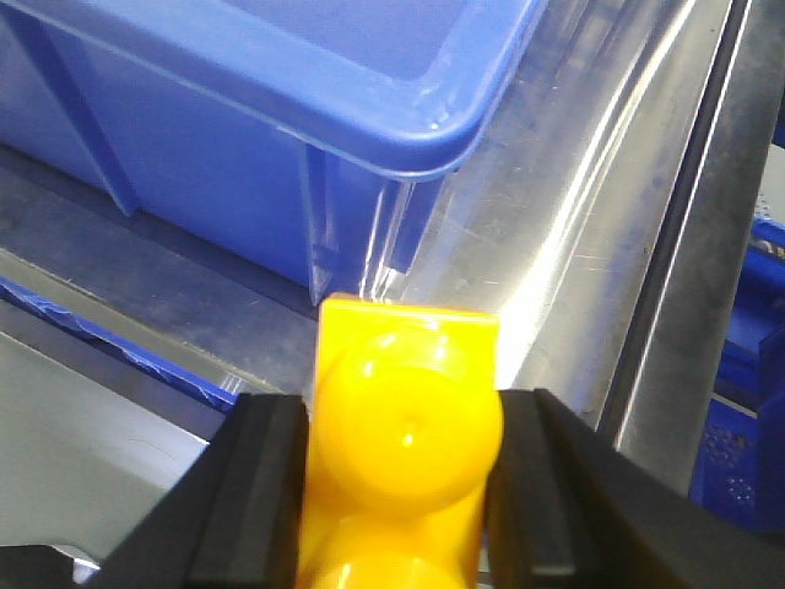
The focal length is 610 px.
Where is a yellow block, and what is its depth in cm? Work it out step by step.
Pixel: (405, 442)
Edges: (309, 441), (494, 458)
Apparent size = √((494 − 309)² + (458 − 441)²) = 186 px
Actual size ≈ 3.2 cm
Distance from the camera = focal length × actual size / apparent size = 610 × 3.2 / 186 = 10.5 cm
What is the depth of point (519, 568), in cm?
8.5
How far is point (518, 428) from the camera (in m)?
0.108
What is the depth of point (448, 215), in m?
0.328
